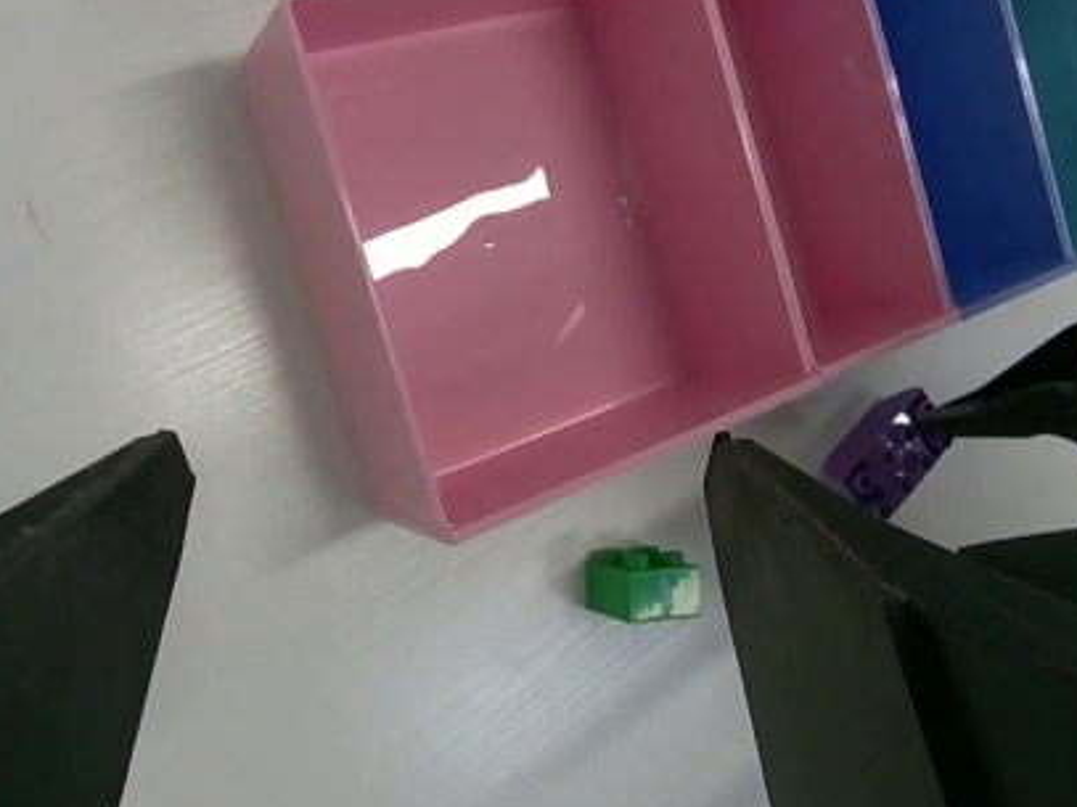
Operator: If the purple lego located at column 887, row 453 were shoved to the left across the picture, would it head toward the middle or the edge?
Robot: the middle
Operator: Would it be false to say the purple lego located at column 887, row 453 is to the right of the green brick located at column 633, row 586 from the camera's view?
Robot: no
